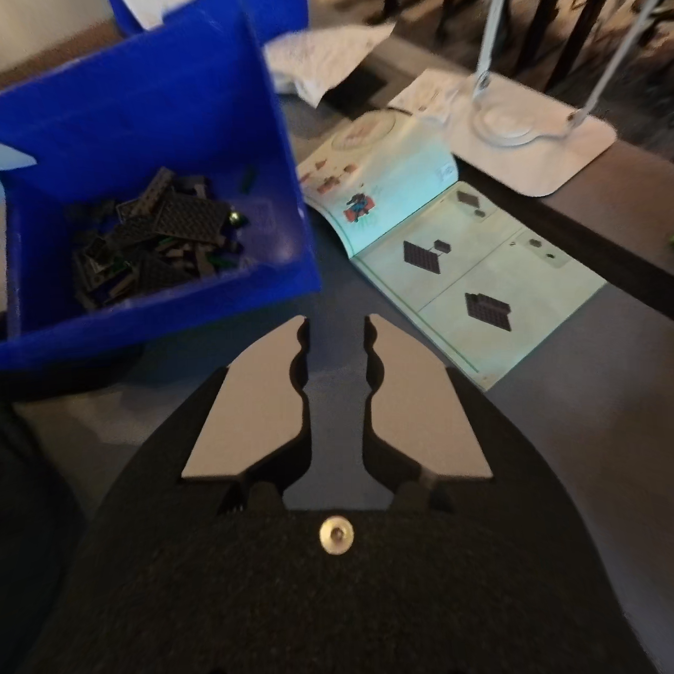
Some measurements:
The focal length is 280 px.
Q: Is the spot at (653, 123) out past 700mm from the camera?
A: yes
Q: Is the spot at (610, 527) out past 90mm from the camera?
A: yes
Q: Is the spot at (451, 111) out past 700mm from the camera?
A: no
Q: Is the spot at (625, 490) out past 120mm from the camera?
A: yes
Q: Is the spot at (89, 179) out past 500mm from the camera?
A: no
Q: Is the spot at (649, 345) out past 600mm from the camera?
A: no
